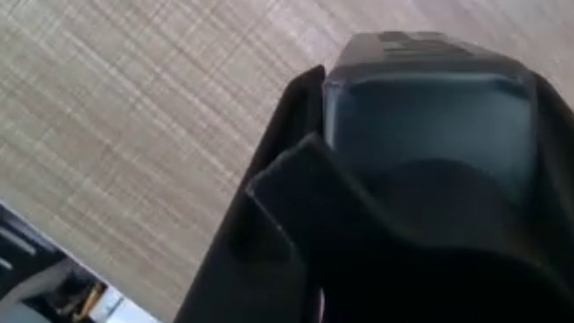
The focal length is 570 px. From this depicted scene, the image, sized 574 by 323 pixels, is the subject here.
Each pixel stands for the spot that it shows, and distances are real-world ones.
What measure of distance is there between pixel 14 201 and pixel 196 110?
0.252ft

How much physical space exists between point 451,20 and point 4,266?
75.7 cm

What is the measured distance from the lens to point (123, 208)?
231 millimetres

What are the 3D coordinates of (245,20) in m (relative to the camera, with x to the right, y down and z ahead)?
(-0.015, -0.052, 0.211)

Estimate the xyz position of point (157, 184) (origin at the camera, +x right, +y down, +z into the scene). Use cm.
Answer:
(-4.8, 0.8, 22.8)

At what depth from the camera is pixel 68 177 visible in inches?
9.01

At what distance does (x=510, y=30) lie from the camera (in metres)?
0.205

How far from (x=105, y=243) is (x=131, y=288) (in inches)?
0.82

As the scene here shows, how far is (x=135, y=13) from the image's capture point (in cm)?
21.3

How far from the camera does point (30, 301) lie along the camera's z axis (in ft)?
2.775

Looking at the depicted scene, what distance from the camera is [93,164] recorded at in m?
0.227

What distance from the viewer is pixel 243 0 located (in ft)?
0.688

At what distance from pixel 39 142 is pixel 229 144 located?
70mm

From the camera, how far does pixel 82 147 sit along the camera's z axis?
22.6cm

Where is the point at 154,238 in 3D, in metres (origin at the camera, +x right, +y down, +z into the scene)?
(-0.050, 0.029, 0.233)

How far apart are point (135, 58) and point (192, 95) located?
0.96 inches

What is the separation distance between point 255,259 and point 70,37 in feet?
0.535

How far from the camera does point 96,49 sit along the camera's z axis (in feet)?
0.713
